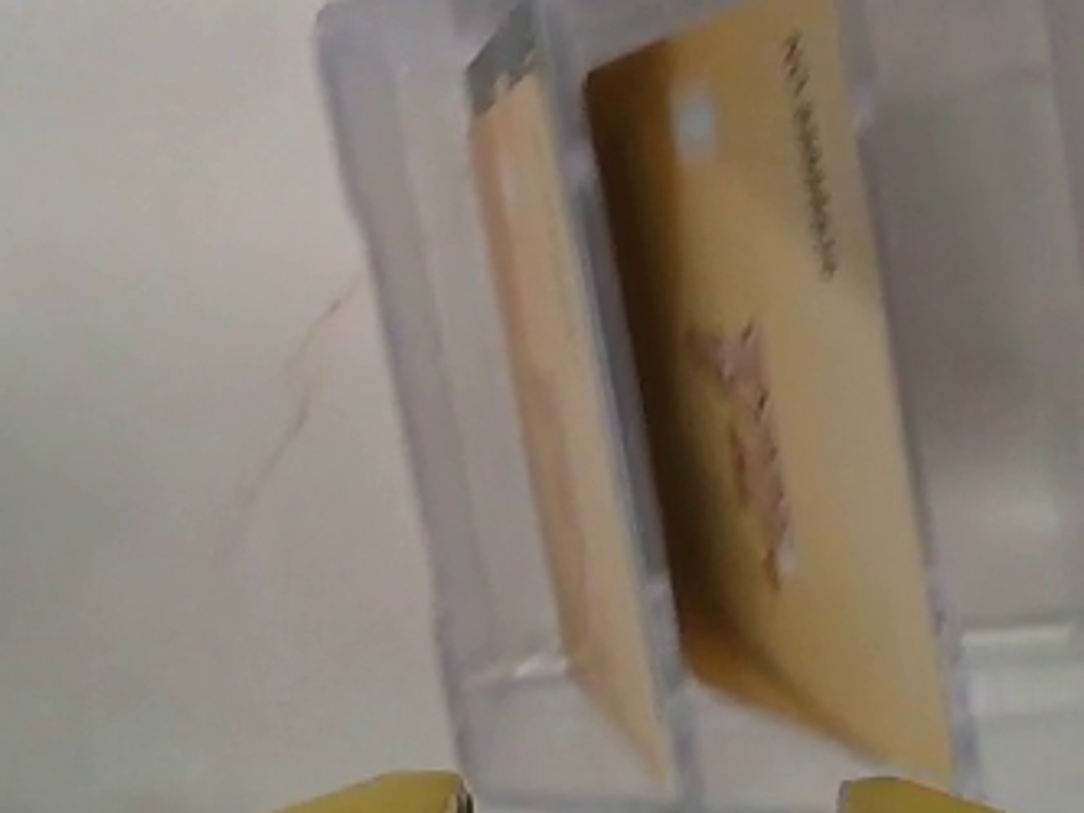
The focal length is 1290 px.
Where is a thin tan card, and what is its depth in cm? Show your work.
Pixel: (723, 132)
Opposite edges: (705, 22), (826, 730)
Span in pixels = √((826 − 705)² + (730 − 22)²) = 718 px
Actual span ≈ 8.3 cm
Depth = focal length × actual span / span in pixels = 1290 × 8.3 / 718 = 14.9 cm
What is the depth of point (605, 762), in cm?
21.1
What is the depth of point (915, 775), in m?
0.139
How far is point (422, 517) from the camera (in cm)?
21.4
